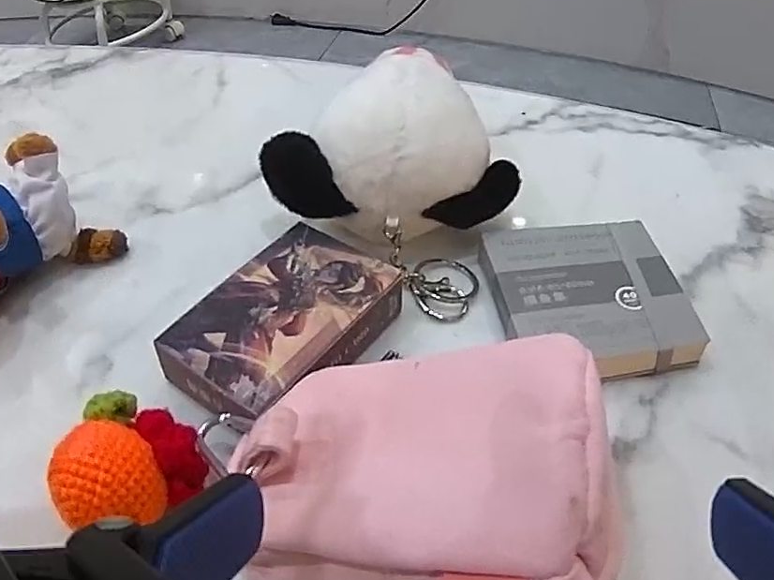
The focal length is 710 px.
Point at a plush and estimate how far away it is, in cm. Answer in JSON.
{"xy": [400, 144], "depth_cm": 28.5}
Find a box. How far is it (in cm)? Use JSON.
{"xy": [312, 301], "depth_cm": 26.4}
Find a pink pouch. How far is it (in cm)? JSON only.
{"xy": [447, 491], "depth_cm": 18.4}
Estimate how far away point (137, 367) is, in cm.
26.1
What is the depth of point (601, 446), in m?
0.188
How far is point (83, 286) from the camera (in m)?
0.288
